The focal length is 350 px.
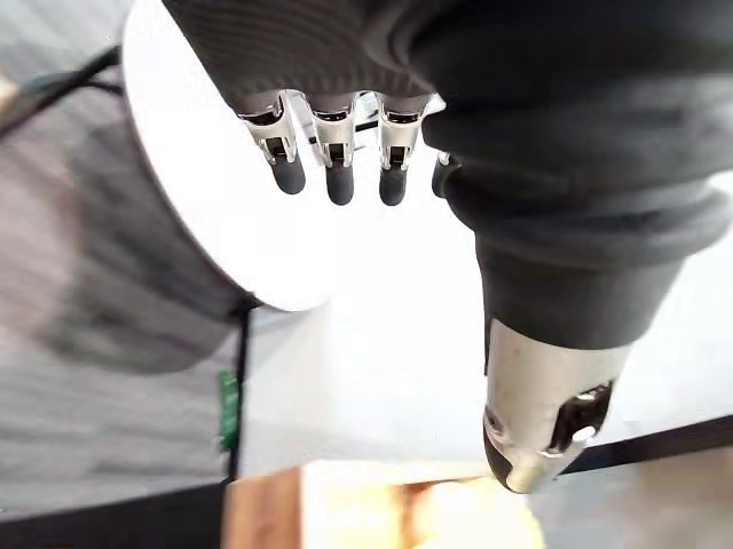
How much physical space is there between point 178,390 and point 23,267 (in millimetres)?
450

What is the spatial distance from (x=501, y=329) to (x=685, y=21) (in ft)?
0.192

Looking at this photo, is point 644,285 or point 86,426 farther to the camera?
point 86,426

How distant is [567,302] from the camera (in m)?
0.066

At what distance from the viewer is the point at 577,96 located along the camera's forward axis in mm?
47

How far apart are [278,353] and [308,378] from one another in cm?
15.7

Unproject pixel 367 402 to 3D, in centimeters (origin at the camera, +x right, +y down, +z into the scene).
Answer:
(-2.5, 32.8, 97.1)

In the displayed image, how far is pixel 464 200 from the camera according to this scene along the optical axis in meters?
0.068

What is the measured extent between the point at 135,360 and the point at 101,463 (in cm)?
23.4

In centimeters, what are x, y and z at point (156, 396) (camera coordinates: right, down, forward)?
(-56.8, 28.8, 89.8)

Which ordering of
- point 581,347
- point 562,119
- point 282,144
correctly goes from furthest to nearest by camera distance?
point 282,144
point 581,347
point 562,119

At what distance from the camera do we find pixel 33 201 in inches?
30.04

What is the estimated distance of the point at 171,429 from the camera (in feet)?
2.985

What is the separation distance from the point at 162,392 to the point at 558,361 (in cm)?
106.6

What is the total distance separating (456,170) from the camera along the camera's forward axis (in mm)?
71

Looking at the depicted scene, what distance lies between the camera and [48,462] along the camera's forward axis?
2.197ft

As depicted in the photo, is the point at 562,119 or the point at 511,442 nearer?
the point at 562,119

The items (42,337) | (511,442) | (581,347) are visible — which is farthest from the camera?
(42,337)

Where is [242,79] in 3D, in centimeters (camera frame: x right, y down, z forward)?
(-3.2, -5.0, 8.4)

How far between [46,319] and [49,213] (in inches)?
9.75

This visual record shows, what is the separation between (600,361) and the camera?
0.239 feet

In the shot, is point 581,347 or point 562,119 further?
point 581,347

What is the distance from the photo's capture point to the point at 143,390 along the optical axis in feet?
2.865
